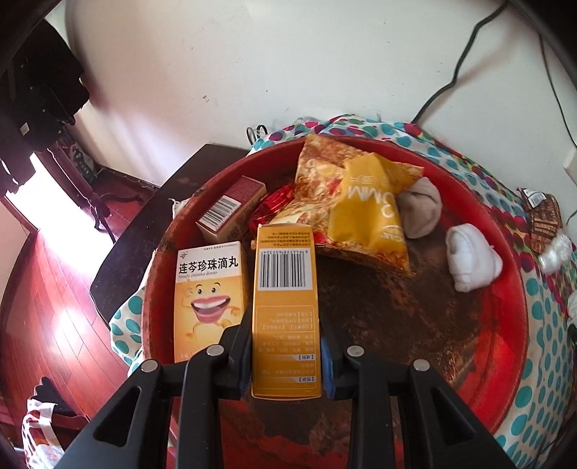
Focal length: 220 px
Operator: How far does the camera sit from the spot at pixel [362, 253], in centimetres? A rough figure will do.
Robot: 14
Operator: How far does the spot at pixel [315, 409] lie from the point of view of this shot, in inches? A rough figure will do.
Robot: 5
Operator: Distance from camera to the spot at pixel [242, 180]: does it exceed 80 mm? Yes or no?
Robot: Yes
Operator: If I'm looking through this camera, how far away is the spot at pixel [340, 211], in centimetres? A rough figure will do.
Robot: 14
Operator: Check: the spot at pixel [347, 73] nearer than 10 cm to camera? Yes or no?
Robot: No
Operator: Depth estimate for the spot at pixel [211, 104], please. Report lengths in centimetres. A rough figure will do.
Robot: 42
